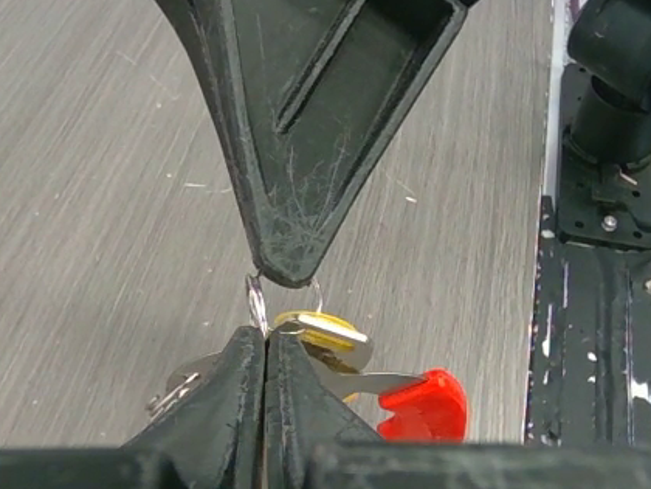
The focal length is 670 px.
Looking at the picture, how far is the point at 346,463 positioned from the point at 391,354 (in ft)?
1.365

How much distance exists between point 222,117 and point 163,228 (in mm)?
359

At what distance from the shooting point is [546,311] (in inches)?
18.33

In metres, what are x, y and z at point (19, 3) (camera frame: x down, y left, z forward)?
(-0.255, 0.325, 0.691)

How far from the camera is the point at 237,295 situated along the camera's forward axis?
0.470 m

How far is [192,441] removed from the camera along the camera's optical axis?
83 millimetres

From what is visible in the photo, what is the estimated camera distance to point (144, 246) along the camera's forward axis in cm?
49.7

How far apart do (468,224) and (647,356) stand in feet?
0.489

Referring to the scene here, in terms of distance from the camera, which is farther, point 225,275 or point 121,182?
point 121,182

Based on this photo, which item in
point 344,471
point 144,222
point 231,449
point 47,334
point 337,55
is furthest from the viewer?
point 144,222

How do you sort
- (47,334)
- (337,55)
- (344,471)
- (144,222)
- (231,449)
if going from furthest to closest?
(144,222)
(47,334)
(337,55)
(231,449)
(344,471)

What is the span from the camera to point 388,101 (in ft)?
0.559

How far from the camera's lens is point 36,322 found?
45.5 centimetres

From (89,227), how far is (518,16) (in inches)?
18.04

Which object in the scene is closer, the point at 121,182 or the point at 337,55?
the point at 337,55

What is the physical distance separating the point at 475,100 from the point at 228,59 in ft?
1.558

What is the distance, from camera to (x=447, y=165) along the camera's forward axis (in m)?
0.551

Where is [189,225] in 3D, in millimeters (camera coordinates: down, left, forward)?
(-14, 105, 509)

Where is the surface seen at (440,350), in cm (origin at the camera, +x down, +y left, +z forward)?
(7.0, -7.5, 44.7)

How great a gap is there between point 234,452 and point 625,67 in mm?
448

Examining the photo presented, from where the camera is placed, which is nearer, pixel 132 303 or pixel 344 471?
pixel 344 471

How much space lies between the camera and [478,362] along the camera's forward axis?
442 mm

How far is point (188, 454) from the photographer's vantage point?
0.078 meters
